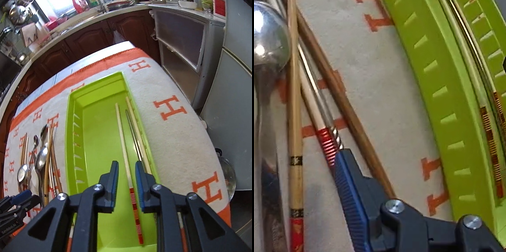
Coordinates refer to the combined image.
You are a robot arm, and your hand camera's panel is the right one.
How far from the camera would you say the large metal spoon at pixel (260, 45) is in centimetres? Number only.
13.9
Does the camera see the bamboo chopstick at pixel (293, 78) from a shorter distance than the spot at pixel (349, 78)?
Yes
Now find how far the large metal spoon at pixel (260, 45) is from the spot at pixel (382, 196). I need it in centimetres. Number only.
10.9
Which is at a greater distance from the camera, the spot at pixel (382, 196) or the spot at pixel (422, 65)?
spot at pixel (422, 65)
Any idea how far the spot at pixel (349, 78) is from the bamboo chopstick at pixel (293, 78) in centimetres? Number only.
4.3
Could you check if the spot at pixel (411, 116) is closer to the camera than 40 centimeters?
Yes
